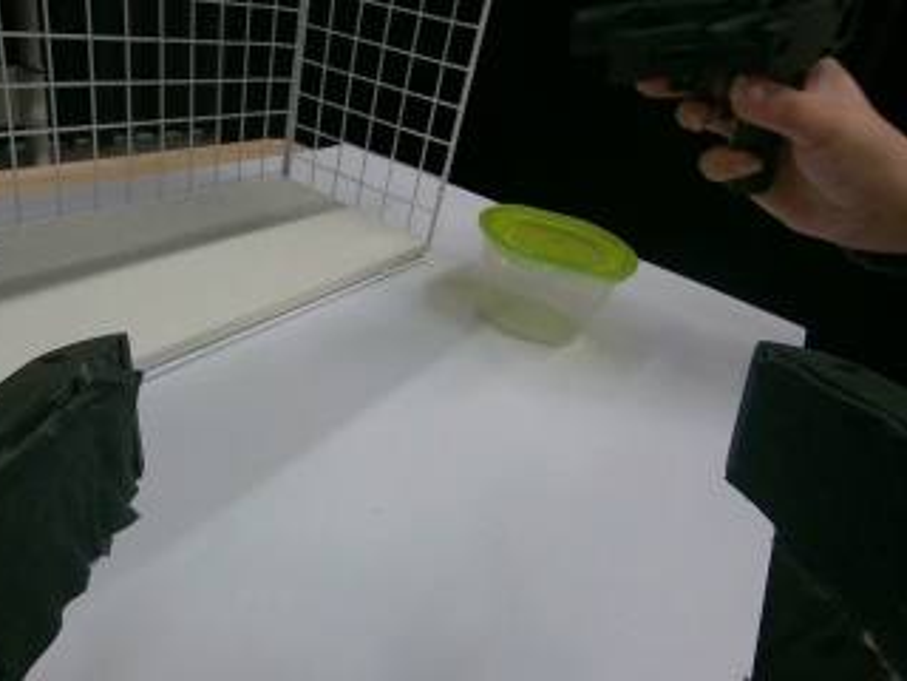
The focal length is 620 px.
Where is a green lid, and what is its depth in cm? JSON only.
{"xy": [542, 236], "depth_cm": 42.1}
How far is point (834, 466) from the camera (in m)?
0.073
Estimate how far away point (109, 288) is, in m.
0.326
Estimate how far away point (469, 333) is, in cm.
39.5
